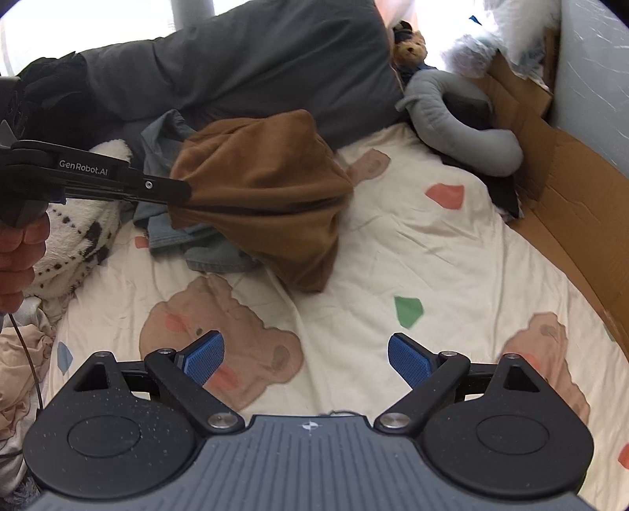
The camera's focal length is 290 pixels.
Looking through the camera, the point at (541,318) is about 0.334 meters away.
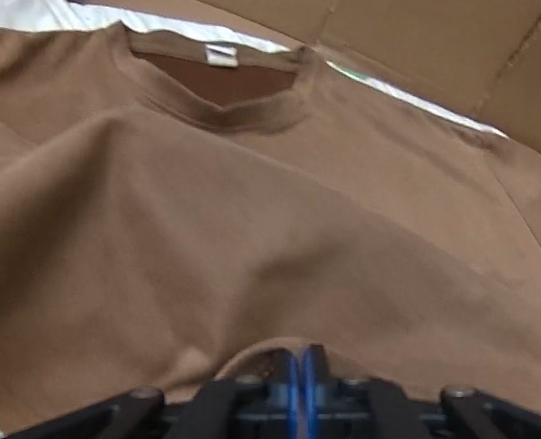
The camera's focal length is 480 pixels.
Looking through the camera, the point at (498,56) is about 0.437 meters away.
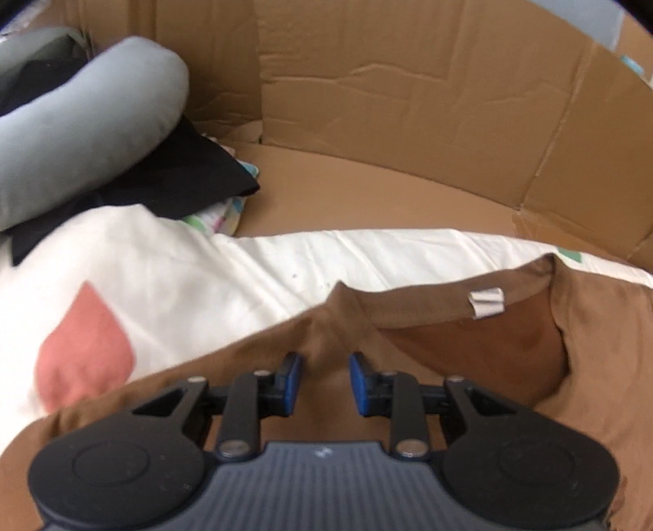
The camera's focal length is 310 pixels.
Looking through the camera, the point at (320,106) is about 0.266 meters away.
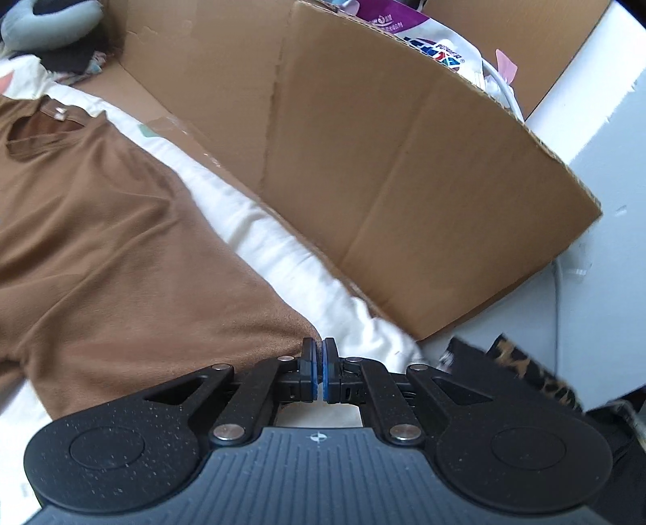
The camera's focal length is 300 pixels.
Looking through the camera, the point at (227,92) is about 0.259 meters away.
